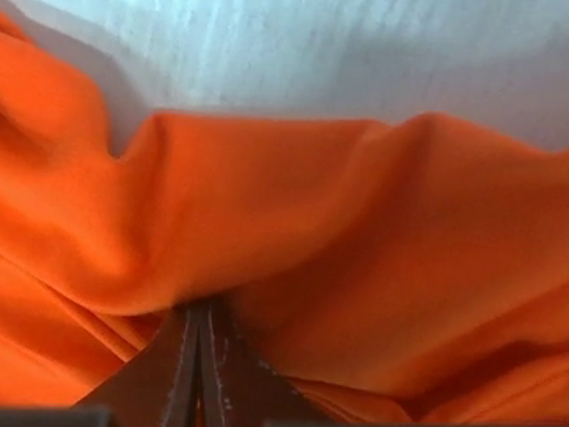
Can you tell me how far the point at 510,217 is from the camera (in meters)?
0.139

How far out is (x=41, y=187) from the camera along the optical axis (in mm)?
153

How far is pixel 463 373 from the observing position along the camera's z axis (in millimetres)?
152

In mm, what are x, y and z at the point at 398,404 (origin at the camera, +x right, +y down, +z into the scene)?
(28, 47, 154)

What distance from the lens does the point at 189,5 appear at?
0.476 feet

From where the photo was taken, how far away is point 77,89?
0.151 m

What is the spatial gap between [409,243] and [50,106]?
9.5 cm

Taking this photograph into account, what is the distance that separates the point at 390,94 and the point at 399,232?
32 millimetres

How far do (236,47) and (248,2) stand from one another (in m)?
0.010

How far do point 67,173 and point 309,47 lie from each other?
0.223 feet

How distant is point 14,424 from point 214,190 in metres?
0.115

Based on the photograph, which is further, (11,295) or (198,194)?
(11,295)

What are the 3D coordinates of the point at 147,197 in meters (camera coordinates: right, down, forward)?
(-0.036, -0.005, 0.155)

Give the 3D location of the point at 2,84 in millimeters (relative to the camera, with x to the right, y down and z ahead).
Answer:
(-74, -34, 151)

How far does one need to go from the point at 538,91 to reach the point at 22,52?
0.123 metres

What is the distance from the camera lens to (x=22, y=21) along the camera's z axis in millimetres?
153

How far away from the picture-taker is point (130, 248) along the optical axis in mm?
155

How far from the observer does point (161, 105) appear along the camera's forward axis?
0.154 metres

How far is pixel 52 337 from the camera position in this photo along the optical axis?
17.1cm

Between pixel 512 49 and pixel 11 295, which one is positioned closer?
pixel 512 49
